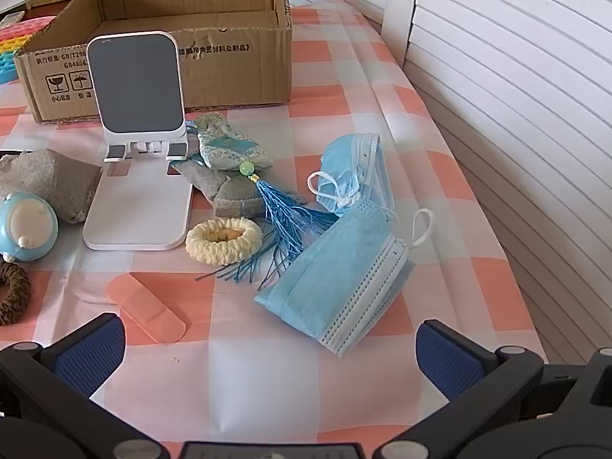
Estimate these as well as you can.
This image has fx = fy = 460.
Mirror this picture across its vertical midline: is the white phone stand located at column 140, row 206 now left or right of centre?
right
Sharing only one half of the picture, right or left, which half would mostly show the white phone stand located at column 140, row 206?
left
